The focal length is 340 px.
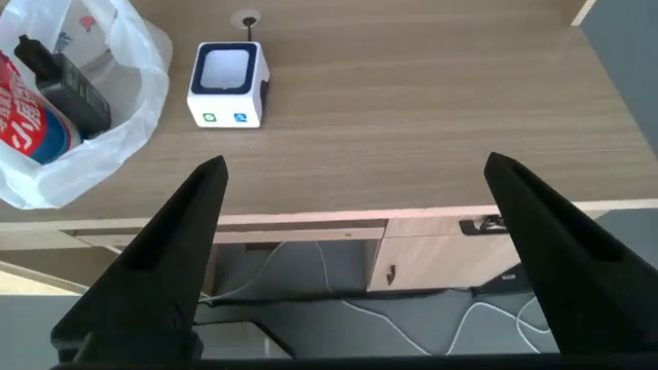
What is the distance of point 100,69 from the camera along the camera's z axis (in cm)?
55.1

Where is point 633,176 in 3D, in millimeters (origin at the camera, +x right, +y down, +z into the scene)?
(415, -12, 456)

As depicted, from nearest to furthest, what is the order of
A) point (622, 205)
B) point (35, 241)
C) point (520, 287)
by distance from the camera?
point (622, 205) < point (35, 241) < point (520, 287)

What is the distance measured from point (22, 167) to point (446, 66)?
59.9 centimetres

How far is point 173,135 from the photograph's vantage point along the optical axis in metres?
0.491

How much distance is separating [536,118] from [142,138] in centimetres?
57.6

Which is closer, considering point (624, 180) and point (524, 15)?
point (624, 180)

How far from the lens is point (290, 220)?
0.451m

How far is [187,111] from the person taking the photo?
0.513 m

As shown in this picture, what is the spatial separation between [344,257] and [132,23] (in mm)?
856

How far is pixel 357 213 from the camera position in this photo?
17.24 inches

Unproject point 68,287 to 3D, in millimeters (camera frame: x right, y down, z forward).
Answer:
(-758, 298, 967)

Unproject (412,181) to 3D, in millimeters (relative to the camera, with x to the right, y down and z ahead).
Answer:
(112, -4, 450)

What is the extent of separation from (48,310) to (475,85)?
1359mm

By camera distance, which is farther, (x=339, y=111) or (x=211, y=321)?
(x=211, y=321)

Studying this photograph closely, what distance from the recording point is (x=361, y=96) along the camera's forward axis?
522 mm

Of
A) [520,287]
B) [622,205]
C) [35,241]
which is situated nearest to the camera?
[622,205]

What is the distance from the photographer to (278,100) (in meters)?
0.521

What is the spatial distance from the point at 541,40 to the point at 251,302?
1004 millimetres

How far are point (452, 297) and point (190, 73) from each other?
1.008 m

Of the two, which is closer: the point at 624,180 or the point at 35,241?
the point at 624,180

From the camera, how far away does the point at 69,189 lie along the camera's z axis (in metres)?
0.440

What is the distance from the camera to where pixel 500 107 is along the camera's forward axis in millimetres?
508
